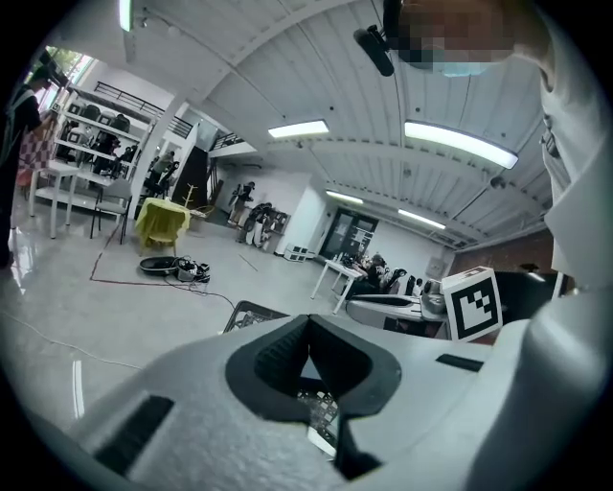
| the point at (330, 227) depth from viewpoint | 5.47 m. |
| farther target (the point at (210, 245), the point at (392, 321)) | The point at (210, 245). |
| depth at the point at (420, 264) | 4.18 m. |
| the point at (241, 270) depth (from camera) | 2.41 m. |
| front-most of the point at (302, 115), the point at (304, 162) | The point at (302, 115). |
